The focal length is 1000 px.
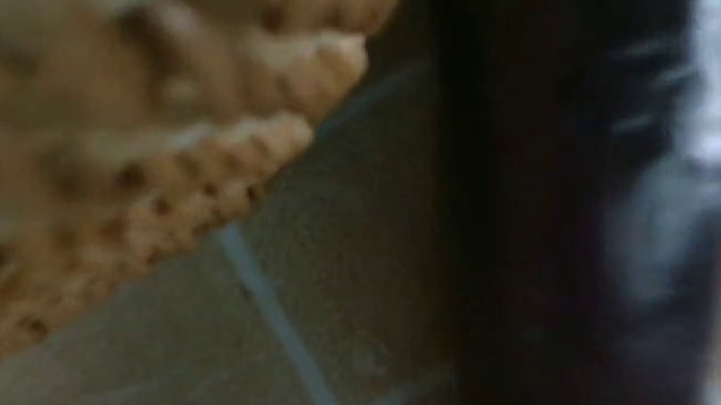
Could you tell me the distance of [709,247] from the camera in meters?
0.114

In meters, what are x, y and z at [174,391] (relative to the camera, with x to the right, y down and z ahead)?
(-0.027, 0.028, 0.146)

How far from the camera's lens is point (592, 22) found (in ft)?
0.371

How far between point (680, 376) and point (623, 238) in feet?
0.056

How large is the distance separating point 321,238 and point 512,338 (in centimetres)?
4.4

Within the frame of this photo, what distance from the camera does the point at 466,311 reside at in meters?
0.129

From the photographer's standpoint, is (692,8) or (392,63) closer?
(692,8)

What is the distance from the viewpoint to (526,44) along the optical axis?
11.6 cm

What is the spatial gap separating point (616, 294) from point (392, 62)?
2.34 inches

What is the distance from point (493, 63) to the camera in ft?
0.389

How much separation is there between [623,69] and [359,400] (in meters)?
0.063

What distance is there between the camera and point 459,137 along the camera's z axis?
0.414 feet

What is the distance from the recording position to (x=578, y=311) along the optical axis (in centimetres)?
11.3

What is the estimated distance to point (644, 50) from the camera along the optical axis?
0.112 m

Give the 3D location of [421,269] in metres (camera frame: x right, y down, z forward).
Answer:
(0.009, 0.010, 0.153)

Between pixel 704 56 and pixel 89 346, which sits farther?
pixel 89 346

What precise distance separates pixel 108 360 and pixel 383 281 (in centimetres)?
4.3

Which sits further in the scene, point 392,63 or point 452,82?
point 392,63

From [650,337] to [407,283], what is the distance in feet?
0.153

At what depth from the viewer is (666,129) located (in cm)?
11.2

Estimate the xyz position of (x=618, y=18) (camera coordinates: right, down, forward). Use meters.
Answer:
(0.027, -0.019, 0.112)
